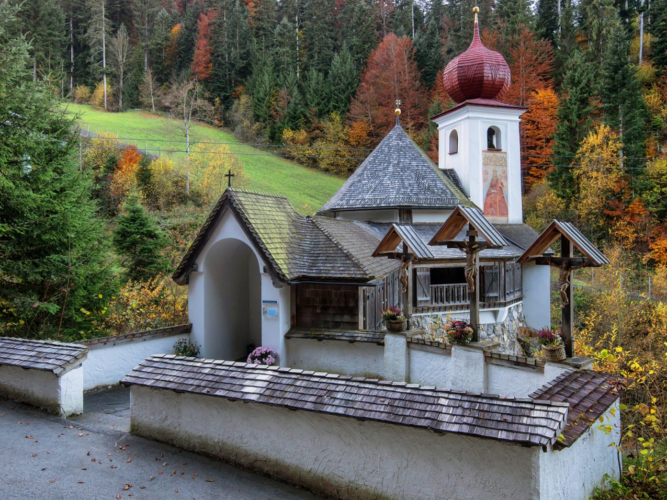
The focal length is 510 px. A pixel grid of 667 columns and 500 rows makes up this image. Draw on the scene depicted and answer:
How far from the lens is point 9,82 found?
368 inches

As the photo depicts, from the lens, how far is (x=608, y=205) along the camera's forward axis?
29.6m

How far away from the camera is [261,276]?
10111 millimetres

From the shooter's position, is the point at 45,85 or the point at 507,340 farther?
the point at 507,340

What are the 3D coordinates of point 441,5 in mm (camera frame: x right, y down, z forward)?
(10137, -23045, 48319)

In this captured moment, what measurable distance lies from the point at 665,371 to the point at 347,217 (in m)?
9.91

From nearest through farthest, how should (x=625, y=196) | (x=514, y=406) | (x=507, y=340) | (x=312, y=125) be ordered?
(x=514, y=406) → (x=507, y=340) → (x=625, y=196) → (x=312, y=125)

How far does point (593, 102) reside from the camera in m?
31.1

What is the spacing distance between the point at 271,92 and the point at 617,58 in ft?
83.4

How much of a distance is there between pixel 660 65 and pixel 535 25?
8.43m

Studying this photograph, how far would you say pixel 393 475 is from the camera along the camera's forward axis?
4926 mm

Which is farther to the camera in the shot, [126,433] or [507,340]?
[507,340]

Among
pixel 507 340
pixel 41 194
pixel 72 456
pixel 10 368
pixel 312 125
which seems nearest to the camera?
pixel 72 456

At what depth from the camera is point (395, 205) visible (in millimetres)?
15396

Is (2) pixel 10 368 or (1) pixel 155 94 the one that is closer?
(2) pixel 10 368

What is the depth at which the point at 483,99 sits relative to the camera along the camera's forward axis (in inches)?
778

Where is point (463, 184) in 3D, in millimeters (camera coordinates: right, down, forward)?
(4973, -2521, 19740)

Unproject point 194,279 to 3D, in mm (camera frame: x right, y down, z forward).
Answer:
(-3004, 637, 10730)

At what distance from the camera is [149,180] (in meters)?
28.6

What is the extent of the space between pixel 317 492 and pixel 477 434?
198 centimetres

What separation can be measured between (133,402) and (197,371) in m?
1.15

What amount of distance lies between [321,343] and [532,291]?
11.6 metres

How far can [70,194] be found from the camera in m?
10.3
